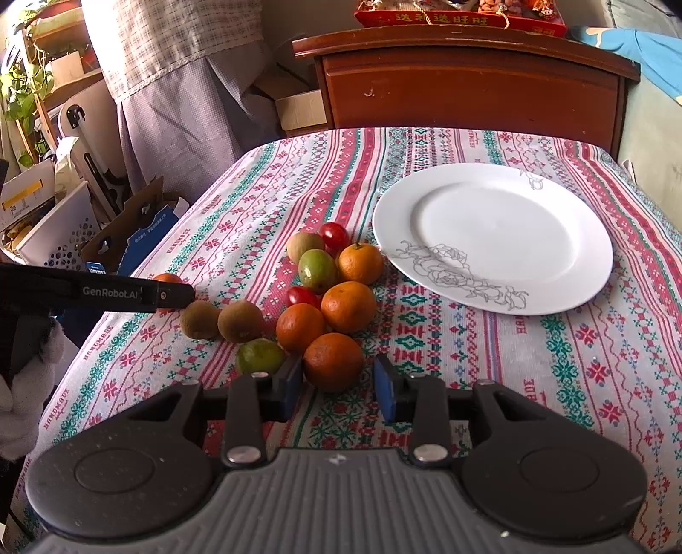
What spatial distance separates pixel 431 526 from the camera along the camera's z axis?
38 millimetres

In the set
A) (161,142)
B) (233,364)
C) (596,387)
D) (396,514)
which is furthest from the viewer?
(161,142)

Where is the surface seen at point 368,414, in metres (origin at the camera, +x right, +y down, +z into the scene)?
(0.016, 0.063, 0.149)

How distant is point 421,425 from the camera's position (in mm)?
68

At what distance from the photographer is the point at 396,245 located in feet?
0.732

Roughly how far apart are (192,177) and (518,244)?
610mm

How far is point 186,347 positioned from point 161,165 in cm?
52.9

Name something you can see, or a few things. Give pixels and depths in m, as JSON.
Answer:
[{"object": "wooden cabinet", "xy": [469, 77], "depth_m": 0.320}, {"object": "empty white plate", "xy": [495, 237], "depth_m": 0.226}]

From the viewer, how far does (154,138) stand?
51.7 centimetres

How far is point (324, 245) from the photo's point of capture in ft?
0.791

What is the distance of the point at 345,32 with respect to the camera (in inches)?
12.27

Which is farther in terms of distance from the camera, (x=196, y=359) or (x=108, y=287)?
(x=196, y=359)

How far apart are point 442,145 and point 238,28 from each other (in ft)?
1.590

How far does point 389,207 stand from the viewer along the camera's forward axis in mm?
262

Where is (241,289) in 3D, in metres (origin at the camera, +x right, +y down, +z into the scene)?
(-0.074, 0.002, 0.240)

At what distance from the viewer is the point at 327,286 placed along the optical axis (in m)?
0.210

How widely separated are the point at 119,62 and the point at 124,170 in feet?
1.031

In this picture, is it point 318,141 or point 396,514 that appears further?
point 318,141
